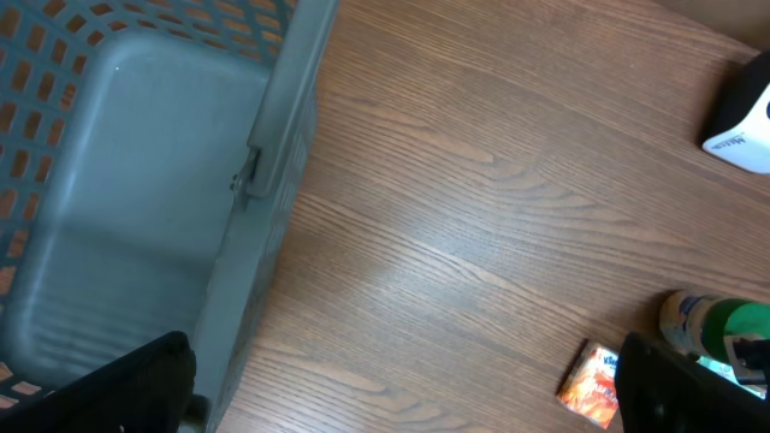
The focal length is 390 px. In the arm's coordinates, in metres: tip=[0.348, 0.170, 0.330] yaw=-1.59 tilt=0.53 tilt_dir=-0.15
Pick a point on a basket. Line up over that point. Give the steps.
Basket: at (153, 83)
Spot straight below the gripper: (363, 268)
Gap right in the image ≈ -0.223 m
Gap up in the image ≈ 0.193 m
Image right, in the arm's axes = (cos(yaw), sin(yaw)) = (cos(-1.59), sin(-1.59)) = (-0.019, -1.000)
Image up, in the arm's axes = (-sin(yaw), cos(yaw)) = (1.000, -0.019)
Move = gap right * image right + gap up * image up = -0.223 * (-0.019, -1.000) + 0.193 * (1.000, -0.019) = (0.197, 0.219) m
New position = tip + move = (0.348, 0.170) + (0.197, 0.219) = (0.545, 0.389) m
Distance to move = sqrt(0.197^2 + 0.219^2) = 0.295 m
Already lined up (within 0.02 m)? 0.295 >= 0.02, so no
